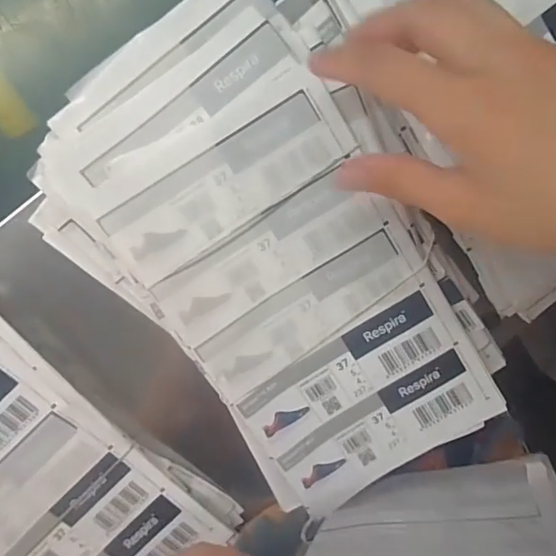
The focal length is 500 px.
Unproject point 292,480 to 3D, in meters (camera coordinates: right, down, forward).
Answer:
(0.009, 0.124, 0.310)

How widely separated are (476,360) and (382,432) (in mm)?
74

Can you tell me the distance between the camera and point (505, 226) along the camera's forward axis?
0.186 metres

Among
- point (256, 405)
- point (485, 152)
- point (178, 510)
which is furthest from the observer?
point (178, 510)

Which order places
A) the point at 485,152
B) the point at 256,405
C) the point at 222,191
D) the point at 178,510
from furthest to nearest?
the point at 178,510
the point at 256,405
the point at 222,191
the point at 485,152

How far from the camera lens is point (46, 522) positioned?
327 millimetres

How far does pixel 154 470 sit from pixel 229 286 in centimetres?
13.7

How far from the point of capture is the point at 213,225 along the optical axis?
0.890 ft

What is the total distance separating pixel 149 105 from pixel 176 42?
3.6 cm

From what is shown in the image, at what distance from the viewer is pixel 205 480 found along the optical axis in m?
0.346

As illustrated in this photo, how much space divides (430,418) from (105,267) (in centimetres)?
21.8

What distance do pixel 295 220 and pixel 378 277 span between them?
5.8 cm

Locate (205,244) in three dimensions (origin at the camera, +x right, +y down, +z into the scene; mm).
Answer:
(-39, -19, 273)

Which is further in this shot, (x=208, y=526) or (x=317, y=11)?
(x=208, y=526)

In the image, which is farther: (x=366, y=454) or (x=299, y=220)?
(x=366, y=454)

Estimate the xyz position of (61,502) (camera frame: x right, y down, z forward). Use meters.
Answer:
(-0.135, 0.140, 0.325)

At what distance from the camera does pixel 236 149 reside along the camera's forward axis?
26.3 cm

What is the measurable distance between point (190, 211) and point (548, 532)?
24.2 centimetres

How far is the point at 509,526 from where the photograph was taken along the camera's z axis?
254 millimetres

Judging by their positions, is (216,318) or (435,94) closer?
(435,94)

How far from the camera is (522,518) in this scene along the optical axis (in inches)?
10.17

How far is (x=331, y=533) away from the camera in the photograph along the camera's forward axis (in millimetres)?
290

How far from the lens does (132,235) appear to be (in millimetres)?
264
